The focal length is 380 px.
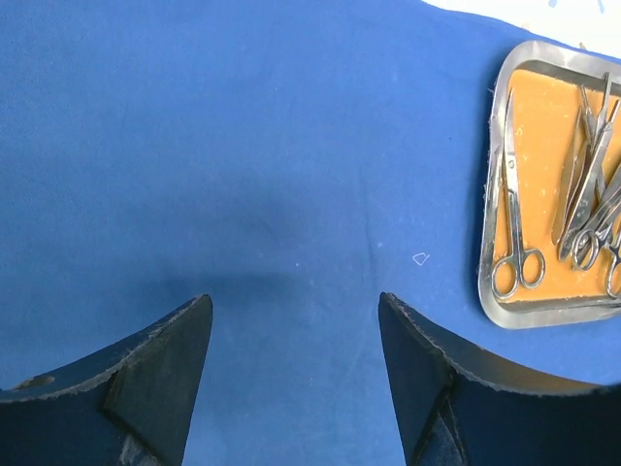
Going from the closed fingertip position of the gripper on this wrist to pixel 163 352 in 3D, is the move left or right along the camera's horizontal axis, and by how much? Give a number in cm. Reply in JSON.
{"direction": "left", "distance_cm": 3.2}

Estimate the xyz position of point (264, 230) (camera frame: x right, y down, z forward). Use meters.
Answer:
(-0.027, -0.003, 0.192)

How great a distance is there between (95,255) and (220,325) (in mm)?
65

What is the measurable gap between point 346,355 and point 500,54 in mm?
214

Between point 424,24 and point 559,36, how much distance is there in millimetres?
124

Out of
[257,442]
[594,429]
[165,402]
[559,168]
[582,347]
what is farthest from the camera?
[582,347]

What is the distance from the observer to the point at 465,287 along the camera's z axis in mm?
245

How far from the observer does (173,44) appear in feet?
0.562

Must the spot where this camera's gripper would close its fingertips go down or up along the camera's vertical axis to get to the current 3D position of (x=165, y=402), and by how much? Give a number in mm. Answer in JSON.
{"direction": "down", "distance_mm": 20}

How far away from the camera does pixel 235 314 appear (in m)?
0.189

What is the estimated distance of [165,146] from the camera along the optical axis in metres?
0.172

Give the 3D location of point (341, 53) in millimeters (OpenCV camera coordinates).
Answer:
(13, -98, 201)

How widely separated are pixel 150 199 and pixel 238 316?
7.0 cm

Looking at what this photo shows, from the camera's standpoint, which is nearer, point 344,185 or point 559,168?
point 344,185

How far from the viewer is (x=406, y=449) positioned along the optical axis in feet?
0.368

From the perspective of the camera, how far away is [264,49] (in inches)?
7.33

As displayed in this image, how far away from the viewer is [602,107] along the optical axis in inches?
10.68

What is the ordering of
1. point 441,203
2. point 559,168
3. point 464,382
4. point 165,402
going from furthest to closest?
point 559,168
point 441,203
point 165,402
point 464,382

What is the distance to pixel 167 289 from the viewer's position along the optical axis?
177 millimetres

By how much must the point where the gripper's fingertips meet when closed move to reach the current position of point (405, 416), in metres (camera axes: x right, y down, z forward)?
(0.035, 0.029, -0.036)

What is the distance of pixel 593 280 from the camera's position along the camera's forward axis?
0.958 feet

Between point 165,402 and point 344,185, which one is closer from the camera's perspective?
point 165,402

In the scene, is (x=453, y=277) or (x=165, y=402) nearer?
(x=165, y=402)

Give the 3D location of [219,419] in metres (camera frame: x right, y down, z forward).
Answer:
(-0.049, 0.093, 0.190)

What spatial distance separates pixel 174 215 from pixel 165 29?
8.4cm

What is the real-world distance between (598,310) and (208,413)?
0.294m

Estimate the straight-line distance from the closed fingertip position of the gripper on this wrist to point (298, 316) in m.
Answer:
0.056
